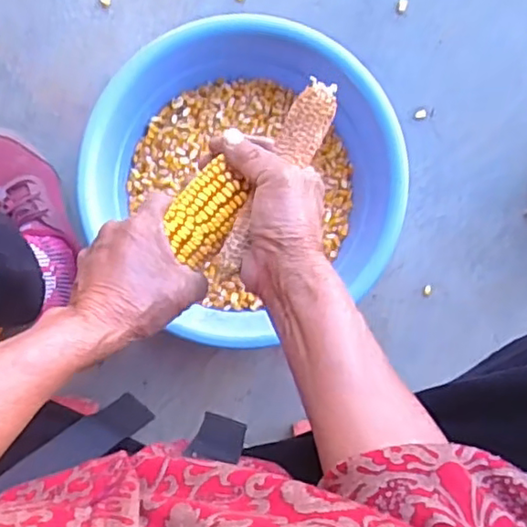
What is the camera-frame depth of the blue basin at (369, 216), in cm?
63.8
